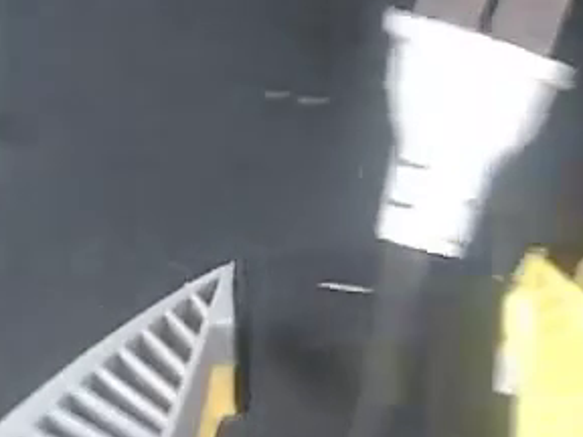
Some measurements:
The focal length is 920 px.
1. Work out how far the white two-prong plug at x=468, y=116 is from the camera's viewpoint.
It's 151 mm away.
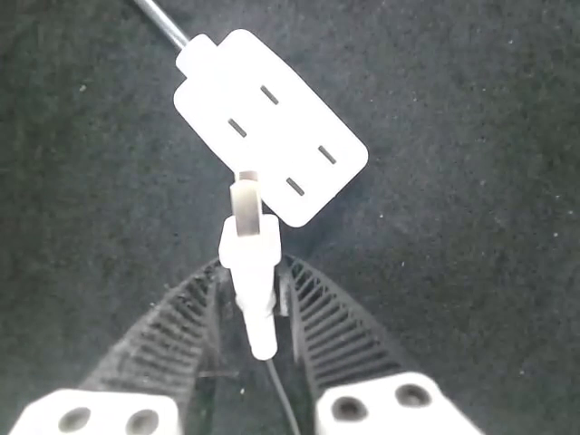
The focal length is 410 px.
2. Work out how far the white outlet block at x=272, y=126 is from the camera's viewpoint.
It's 104 mm away.
